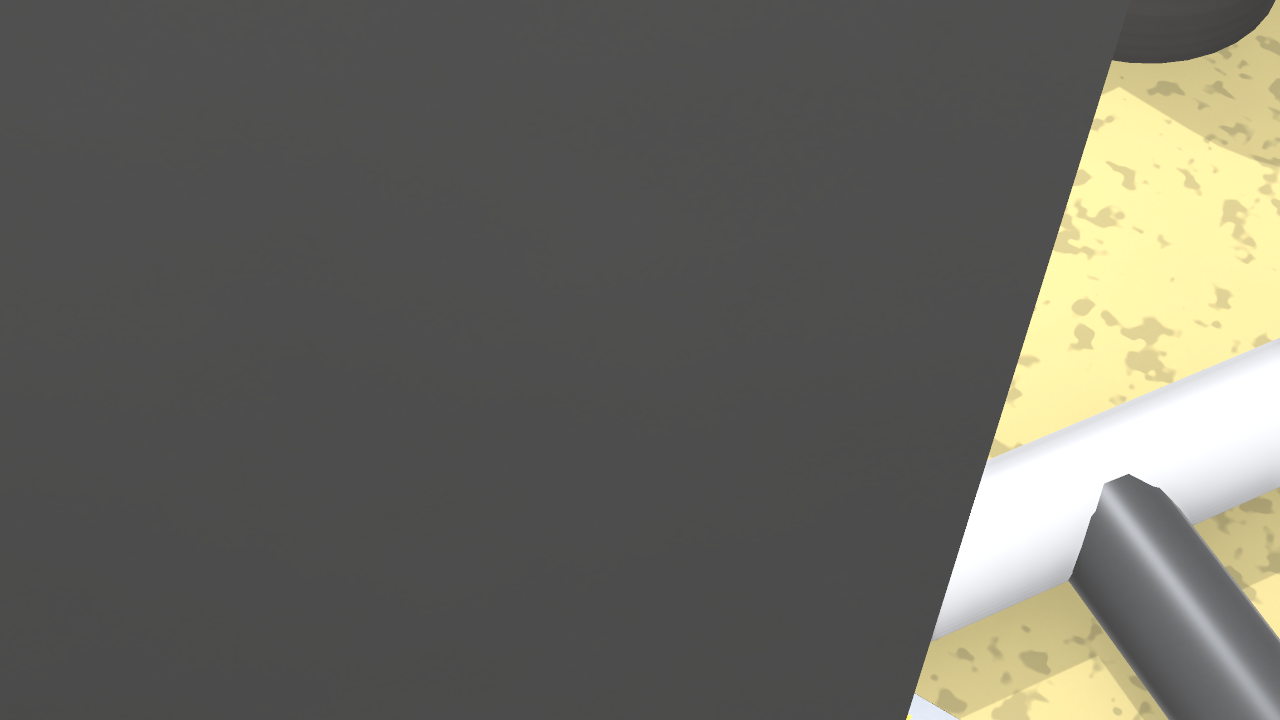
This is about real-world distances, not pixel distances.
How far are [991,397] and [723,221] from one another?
1.53 inches

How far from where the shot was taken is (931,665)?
1.521ft

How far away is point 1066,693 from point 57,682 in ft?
0.76

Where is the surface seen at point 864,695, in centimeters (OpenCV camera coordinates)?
(2.6, 4.0, 29.1)

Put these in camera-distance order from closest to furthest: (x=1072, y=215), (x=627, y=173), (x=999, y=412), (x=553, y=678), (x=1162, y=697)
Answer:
(x=627, y=173), (x=999, y=412), (x=553, y=678), (x=1162, y=697), (x=1072, y=215)

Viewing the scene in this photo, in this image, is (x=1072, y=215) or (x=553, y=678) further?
(x=1072, y=215)

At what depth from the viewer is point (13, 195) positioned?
21.6 centimetres

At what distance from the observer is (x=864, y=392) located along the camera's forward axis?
24.3cm

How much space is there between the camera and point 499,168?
21.5 centimetres

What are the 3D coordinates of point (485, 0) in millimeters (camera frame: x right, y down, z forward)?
(-12, -29, 199)

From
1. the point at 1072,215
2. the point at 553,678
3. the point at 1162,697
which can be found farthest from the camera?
the point at 1072,215

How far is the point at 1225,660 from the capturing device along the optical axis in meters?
0.44

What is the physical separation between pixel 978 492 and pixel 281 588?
0.21 m

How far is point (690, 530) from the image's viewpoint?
26.2 centimetres

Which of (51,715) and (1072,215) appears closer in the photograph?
(51,715)

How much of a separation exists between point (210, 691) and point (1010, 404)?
0.25 metres

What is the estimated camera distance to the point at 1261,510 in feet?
1.61

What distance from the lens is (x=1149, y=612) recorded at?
1.471 feet

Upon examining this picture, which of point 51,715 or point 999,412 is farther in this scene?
point 51,715

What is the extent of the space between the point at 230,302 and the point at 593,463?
0.142 ft

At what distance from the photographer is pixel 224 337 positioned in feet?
0.77

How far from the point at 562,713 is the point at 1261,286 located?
0.913 ft

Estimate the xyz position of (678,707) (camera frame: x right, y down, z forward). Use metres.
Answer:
(0.005, 0.041, 0.292)
